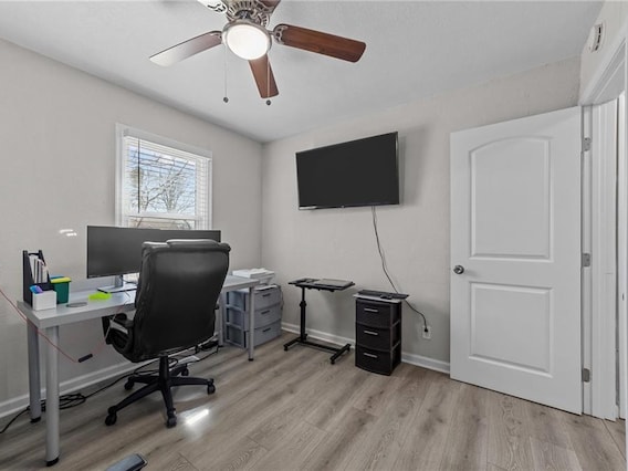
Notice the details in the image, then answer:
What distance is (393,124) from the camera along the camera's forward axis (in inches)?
114

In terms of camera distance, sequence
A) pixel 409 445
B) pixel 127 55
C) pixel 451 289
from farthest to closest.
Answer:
pixel 451 289
pixel 127 55
pixel 409 445

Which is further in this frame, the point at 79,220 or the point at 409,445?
the point at 79,220

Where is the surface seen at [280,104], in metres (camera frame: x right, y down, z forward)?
(-0.33, -1.27, 2.79)

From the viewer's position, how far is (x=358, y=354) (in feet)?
8.72

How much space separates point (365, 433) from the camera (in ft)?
5.82

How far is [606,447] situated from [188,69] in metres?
3.63

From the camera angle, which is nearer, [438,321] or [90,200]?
[90,200]

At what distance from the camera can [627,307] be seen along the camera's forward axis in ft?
4.18

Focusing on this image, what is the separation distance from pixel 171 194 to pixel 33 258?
1.30m

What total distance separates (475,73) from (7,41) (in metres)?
3.35

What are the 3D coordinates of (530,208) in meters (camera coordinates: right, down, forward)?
(1.56, -0.19, 2.17)

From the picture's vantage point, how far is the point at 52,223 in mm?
2026

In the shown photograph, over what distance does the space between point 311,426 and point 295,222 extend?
2.23 metres

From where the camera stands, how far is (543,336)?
7.00 feet

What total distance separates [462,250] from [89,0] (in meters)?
2.96

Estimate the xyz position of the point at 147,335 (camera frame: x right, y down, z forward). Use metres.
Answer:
(-1.01, 0.60, 1.69)

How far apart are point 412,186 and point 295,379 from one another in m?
2.03

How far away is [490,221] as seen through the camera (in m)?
2.31

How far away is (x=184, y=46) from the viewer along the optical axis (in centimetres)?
159

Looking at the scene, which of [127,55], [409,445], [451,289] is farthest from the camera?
[451,289]

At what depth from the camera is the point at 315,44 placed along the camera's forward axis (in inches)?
60.9

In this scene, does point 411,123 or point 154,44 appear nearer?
point 154,44
